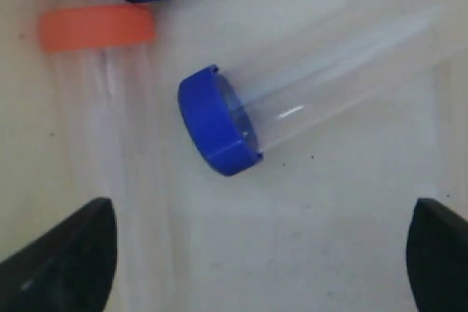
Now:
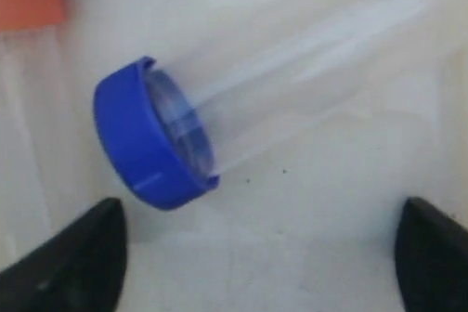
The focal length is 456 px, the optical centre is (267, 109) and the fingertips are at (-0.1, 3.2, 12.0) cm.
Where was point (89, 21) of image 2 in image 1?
[172, 43]
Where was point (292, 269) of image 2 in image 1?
[317, 237]
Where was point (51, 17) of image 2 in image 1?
[145, 37]
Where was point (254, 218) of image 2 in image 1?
[289, 194]
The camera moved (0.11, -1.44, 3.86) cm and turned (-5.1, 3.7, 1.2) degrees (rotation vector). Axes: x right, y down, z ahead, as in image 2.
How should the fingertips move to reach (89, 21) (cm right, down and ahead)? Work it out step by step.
In image 1: (172, 43)
Lens distortion: small
Without the rotation = (172, 43) rotated by (5.1, -3.7, -1.2) degrees = (137, 2)
Shift in x = 137 − 89 = 48 px
Pixels from centre = 137 − 267 = -130 px
Depth = (focal length × move right − pixels from centre × move ahead) ÷ shift = (456 × 0.11 − (-130) × 3.86) ÷ 48 = (50.16 − (-501.8)) ÷ 48 = 551.96 ÷ 48 = 11.5 cm
Right of the camera = (x − centre x) × depth ÷ focal length = (89 − 267) × 11.5 ÷ 456 = -4.5 cm
Down from the camera = (y − centre y) × depth ÷ focal length = (21 − 109) × 11.5 ÷ 456 = -2.2 cm
Offset = (right, down, depth) − fingertips = (-4.5, -2.2, 11.5) − (-0.1, 3.2, 12.0) = (-4.4, -5.4, -0.5) cm
Would the fingertips close on that exact spot? no
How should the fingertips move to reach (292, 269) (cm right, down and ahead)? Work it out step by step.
In image 1: (317, 237)
Lens distortion: small
Without the rotation = (317, 237) rotated by (5.1, -3.7, -1.2) degrees = (289, 193)
Shift in y = 193 − 269 = -76 px
Pixels from centre = 193 − 109 = 84 px
Depth = (focal length × move down − pixels from centre × move ahead) ÷ shift = (456 × (-1.44) − 84 × 3.86) ÷ (-76) = (-656.64 − 324.24) ÷ (-76) = -980.88 ÷ (-76) = 12.9 cm
Right of the camera = (x − centre x) × depth ÷ focal length = (292 − 267) × 12.9 ÷ 456 = 0.7 cm
Down from the camera = (y − centre y) × depth ÷ focal length = (269 − 109) × 12.9 ÷ 456 = 4.5 cm
Offset = (right, down, depth) − fingertips = (0.7, 4.5, 12.9) − (-0.1, 3.2, 12.0) = (0.8, 1.3, 0.9) cm
Would the fingertips close on that exact spot? maybe
